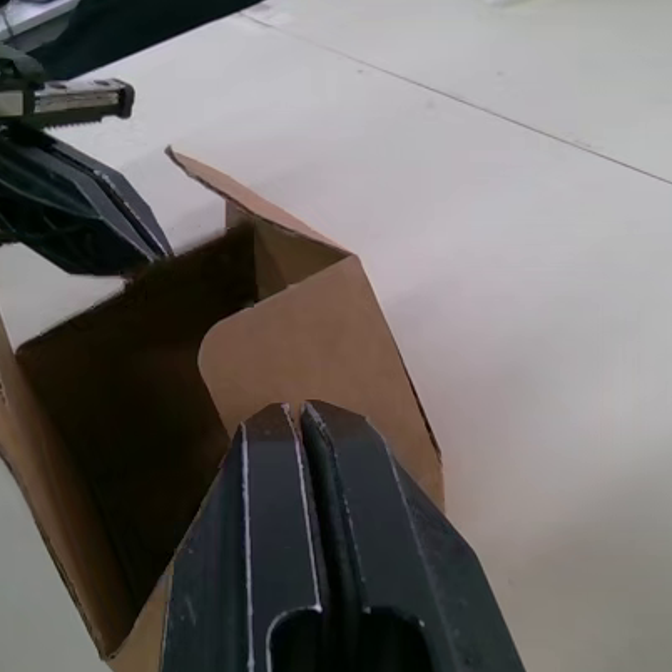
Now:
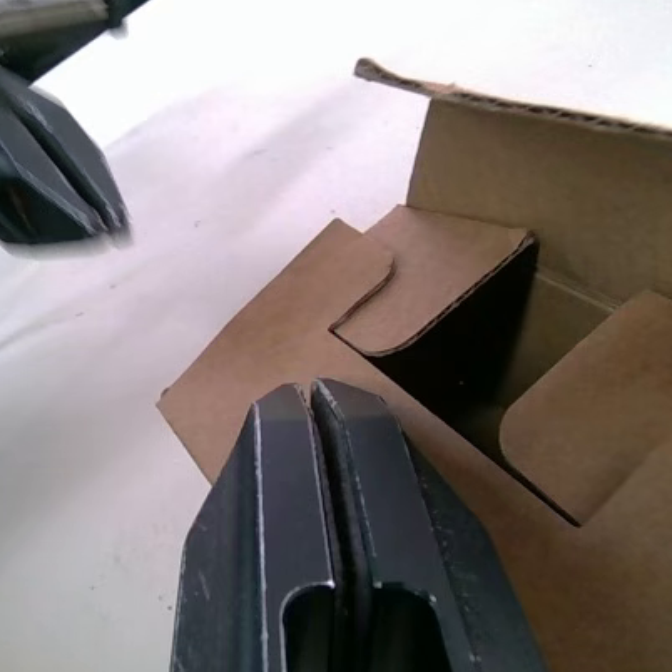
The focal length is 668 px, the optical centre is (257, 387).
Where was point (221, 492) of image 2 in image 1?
on the gripper
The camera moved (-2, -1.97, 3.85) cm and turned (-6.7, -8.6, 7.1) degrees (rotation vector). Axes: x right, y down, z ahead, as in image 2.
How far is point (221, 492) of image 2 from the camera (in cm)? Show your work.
Match in image 1: it moves with the camera, so can't triangulate
Estimated depth ≈ 7.3 cm
